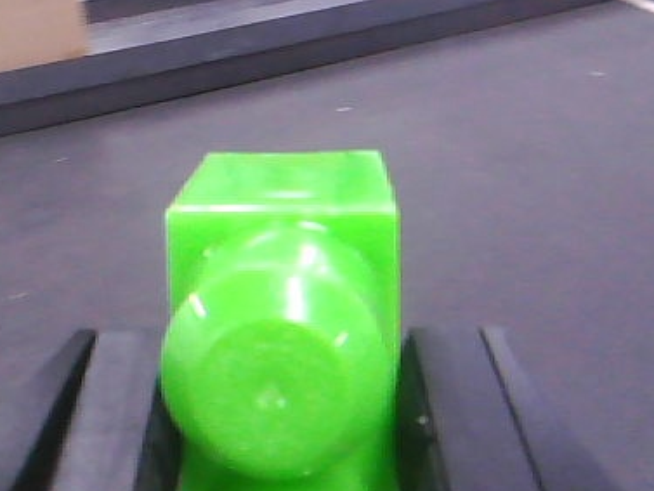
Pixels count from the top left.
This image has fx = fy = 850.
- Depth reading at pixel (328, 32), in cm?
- Roughly 100 cm from the viewpoint.
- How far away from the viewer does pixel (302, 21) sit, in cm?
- Pixel (302, 21) sits about 99 cm away.
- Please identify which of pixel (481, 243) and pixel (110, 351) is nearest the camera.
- pixel (110, 351)
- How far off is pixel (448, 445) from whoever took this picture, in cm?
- Pixel (448, 445) sits about 9 cm away.
